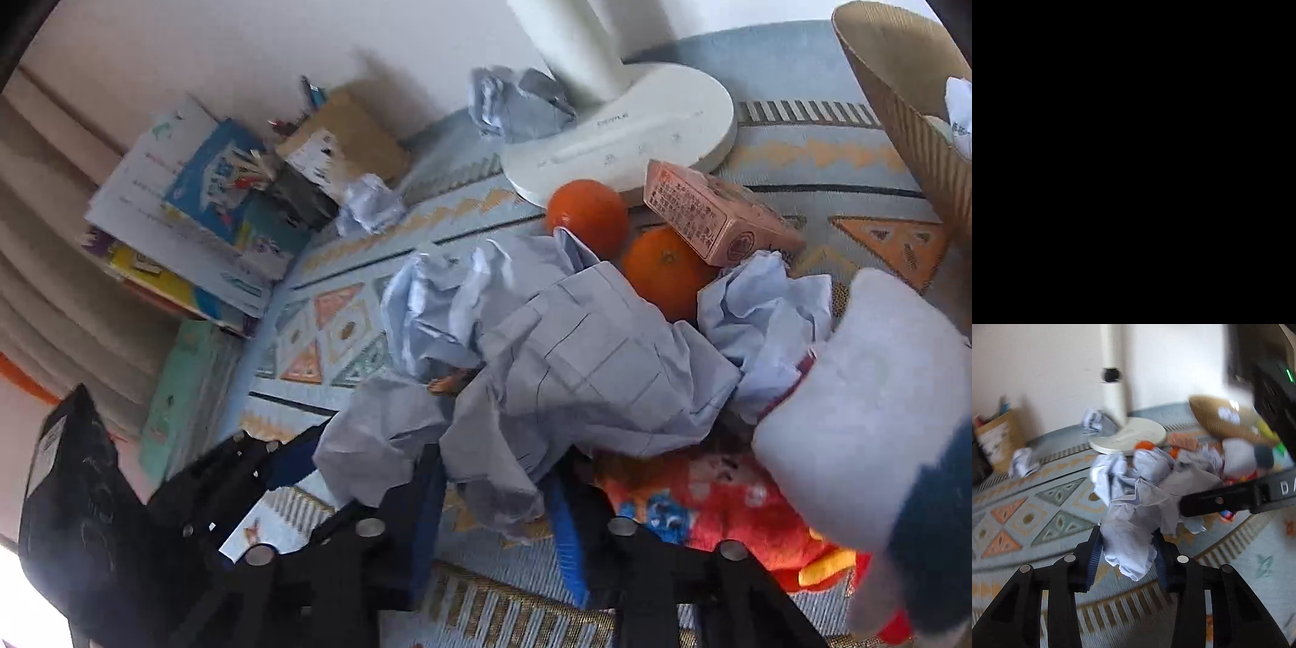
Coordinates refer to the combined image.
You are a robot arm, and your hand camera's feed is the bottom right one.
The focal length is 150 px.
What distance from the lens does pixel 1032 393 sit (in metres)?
0.24

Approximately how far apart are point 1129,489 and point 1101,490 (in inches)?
1.17

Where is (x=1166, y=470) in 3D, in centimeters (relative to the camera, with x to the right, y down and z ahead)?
(3.5, -1.7, 16.5)

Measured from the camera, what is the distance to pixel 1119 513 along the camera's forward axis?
104 millimetres

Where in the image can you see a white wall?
(1027, 373)

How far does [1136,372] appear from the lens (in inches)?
12.06

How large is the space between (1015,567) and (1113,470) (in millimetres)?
163

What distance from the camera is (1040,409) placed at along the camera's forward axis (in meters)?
0.27

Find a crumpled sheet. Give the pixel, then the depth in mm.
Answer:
[1130, 536], 93 mm

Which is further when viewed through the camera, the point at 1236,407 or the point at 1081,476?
the point at 1236,407

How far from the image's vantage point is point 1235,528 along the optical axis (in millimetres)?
154

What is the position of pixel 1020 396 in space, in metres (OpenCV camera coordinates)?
(-0.247, -0.205, 0.228)

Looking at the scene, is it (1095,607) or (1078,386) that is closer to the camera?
(1095,607)

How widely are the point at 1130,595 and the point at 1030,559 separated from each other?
11.6 cm

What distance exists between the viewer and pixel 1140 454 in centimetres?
17.4

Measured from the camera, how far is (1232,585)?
5.0cm

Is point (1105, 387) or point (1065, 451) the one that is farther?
point (1065, 451)

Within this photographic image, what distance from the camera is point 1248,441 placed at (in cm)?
22.0

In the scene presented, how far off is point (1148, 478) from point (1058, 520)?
11.8 cm
